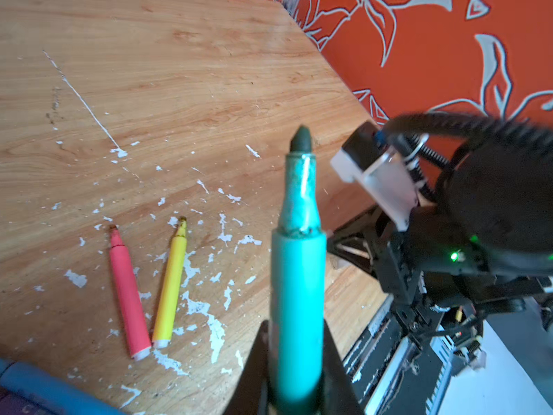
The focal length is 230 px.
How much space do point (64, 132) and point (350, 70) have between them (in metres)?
0.667

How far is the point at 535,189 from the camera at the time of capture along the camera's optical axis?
0.102 metres

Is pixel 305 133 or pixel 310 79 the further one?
pixel 310 79

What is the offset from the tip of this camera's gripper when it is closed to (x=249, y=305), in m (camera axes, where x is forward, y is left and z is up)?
(0.177, 0.034, -0.057)

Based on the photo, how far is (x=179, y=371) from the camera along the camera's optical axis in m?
0.225

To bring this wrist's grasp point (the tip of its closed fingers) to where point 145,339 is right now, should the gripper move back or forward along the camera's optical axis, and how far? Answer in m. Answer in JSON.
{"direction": "forward", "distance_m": 0.122}

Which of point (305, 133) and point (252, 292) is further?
point (252, 292)

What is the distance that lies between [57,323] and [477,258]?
1.128 feet

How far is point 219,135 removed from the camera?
1.193 feet

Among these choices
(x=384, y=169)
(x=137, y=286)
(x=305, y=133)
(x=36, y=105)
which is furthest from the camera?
(x=36, y=105)

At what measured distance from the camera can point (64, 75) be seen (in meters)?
0.308

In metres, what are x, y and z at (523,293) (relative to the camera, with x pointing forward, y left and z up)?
(0.258, -0.287, -0.093)

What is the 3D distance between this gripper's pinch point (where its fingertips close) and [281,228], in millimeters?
56

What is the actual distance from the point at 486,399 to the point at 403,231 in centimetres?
34.4

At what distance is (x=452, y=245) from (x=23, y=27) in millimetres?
549

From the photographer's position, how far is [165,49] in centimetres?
39.8

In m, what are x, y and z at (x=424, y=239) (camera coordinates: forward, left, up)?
(0.192, -0.127, -0.025)

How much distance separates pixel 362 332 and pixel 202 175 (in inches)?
11.50

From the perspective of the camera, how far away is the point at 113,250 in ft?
0.775

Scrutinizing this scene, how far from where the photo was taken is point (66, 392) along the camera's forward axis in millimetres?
189

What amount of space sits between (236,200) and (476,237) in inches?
10.39

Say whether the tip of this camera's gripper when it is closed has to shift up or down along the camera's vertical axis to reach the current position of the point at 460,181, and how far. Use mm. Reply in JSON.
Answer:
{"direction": "up", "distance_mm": 61}

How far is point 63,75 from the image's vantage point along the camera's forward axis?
1.008 feet

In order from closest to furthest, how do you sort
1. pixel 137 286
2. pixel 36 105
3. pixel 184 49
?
pixel 137 286, pixel 36 105, pixel 184 49

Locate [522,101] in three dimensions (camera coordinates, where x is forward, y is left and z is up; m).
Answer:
(0.429, -0.490, 0.196)

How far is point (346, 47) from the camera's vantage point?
0.647 metres

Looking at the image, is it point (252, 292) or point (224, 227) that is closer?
point (252, 292)
